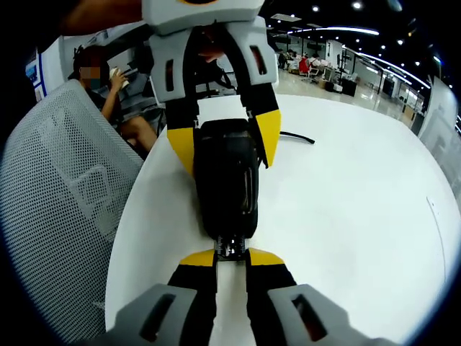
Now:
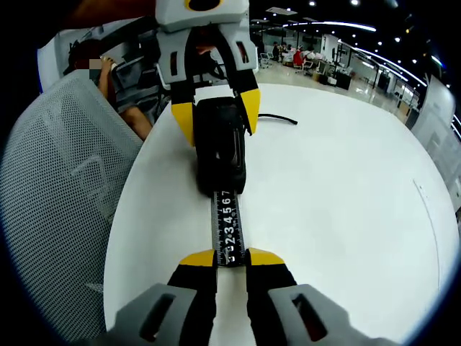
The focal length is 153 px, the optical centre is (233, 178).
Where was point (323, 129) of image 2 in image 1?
[337, 146]
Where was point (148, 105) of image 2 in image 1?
[153, 114]
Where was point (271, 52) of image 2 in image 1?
[277, 60]
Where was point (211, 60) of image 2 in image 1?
[217, 69]
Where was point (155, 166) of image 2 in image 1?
[157, 190]
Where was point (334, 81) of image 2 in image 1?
[340, 88]
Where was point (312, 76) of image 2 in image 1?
[318, 83]
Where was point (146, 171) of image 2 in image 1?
[147, 196]
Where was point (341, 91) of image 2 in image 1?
[346, 98]
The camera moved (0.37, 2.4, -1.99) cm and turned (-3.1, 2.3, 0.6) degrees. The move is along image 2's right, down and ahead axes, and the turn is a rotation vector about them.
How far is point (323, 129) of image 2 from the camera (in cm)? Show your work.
In image 1: (337, 146)
Lens distortion: too large to triangulate
Depth ≈ 24.9 cm
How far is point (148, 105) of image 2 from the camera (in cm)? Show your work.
In image 1: (153, 114)
Lens distortion: too large to triangulate
Depth ≈ 107.9 cm
